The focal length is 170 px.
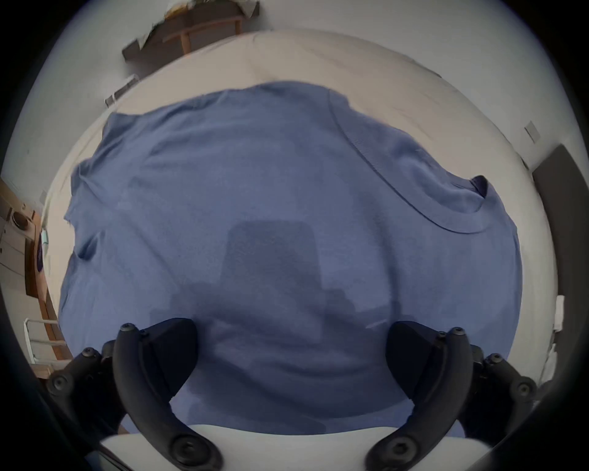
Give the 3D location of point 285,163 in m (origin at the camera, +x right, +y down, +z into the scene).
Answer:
(-0.006, -0.048, 0.108)

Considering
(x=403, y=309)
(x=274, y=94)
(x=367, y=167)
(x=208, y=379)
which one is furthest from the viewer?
(x=274, y=94)

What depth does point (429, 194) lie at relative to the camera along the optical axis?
109mm

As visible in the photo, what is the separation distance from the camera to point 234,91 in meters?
0.134

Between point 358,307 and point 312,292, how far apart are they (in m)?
0.027

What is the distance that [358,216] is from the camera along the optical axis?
97mm

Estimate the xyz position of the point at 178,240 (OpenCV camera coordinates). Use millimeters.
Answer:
(-68, 2, 88)

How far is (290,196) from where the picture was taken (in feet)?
0.329

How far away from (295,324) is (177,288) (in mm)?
67

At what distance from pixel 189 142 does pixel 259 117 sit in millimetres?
61

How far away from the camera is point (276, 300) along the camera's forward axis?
82mm

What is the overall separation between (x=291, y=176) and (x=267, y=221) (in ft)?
0.109

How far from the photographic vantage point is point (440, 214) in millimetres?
103

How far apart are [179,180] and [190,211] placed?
0.030 metres

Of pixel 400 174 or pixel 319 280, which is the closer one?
pixel 319 280

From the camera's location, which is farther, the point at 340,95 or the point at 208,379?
the point at 340,95

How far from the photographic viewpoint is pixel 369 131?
0.125 meters

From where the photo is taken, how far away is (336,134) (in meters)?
0.119

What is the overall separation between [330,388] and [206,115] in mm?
226

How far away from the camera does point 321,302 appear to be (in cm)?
8.4

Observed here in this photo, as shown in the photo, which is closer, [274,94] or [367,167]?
[367,167]

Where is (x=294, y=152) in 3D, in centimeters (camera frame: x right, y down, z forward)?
(0.0, -5.8, 11.2)

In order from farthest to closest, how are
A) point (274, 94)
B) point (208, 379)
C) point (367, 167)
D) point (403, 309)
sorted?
point (274, 94)
point (367, 167)
point (403, 309)
point (208, 379)
